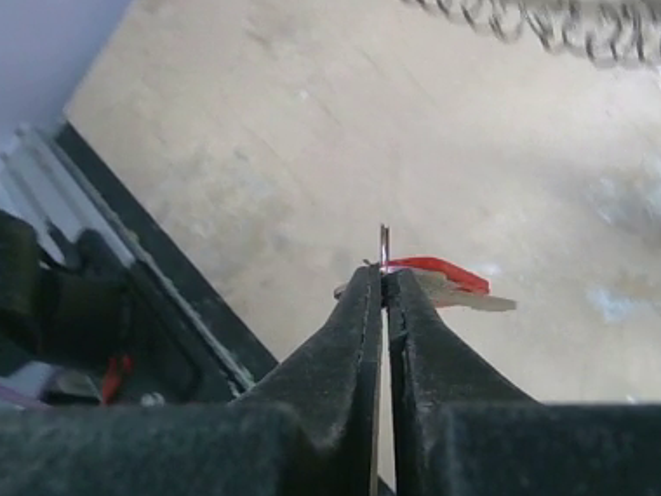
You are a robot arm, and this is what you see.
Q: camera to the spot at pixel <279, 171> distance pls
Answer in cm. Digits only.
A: 47.2
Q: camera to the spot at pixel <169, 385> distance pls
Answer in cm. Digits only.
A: 46.7
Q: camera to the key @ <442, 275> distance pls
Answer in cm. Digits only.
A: 15.6
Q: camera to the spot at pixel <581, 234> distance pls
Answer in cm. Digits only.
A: 32.4
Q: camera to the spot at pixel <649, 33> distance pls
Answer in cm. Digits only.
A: 32.9
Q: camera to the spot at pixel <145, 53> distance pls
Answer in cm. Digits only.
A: 62.3
